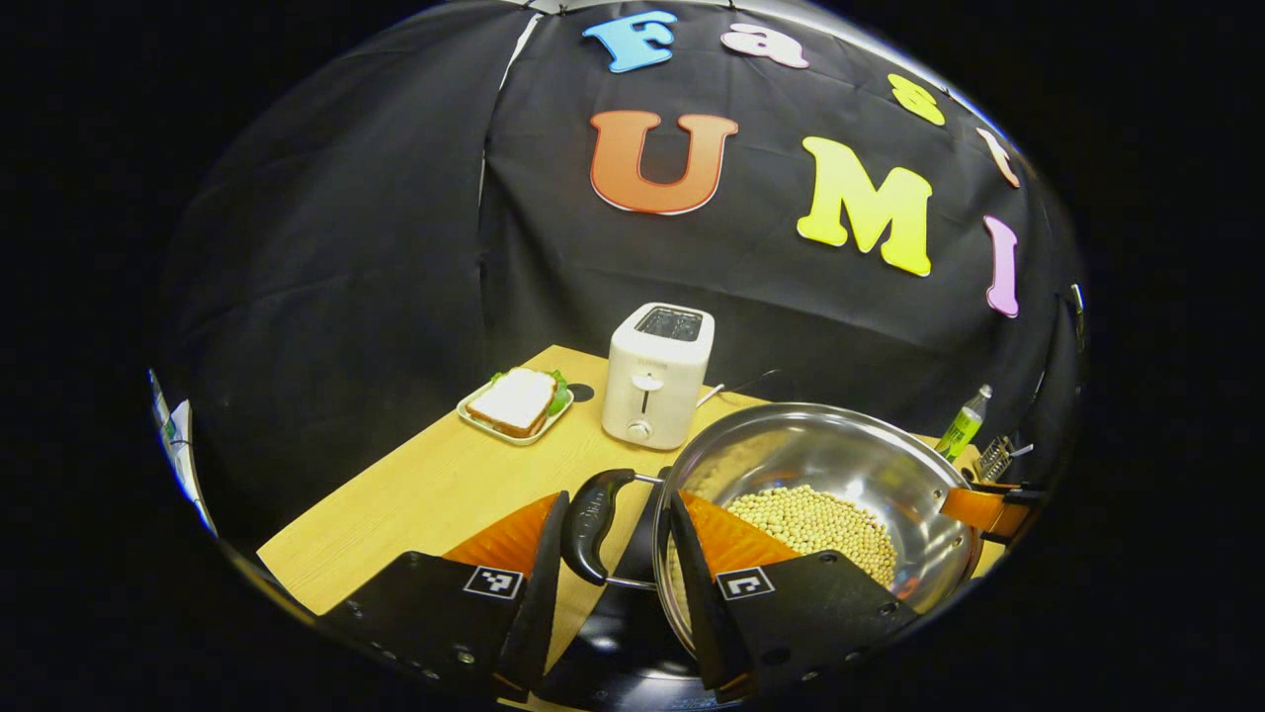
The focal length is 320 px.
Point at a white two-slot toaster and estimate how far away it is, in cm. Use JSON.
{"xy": [657, 376], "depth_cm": 36.5}
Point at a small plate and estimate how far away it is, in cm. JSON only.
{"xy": [512, 440], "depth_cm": 37.1}
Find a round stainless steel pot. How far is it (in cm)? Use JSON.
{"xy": [840, 465], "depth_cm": 22.0}
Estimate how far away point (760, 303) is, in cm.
60.3
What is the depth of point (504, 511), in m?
0.277
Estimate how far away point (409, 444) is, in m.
0.325
